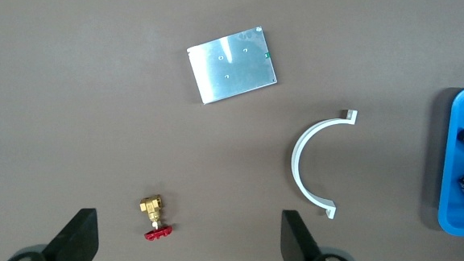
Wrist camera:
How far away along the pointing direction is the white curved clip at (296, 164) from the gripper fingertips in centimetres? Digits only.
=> 38.4
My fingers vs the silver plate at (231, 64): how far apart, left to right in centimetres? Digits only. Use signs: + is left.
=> -4.8
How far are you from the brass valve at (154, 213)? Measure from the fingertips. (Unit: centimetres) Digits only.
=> 44.0
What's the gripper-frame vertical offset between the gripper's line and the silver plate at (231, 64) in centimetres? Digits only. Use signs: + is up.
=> 10.4
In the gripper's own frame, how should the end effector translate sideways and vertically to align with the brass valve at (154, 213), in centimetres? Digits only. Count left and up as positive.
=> [9.1, -16.5]
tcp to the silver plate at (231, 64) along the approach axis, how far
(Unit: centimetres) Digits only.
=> 37.2
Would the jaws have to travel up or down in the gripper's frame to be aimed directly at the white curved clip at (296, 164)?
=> down
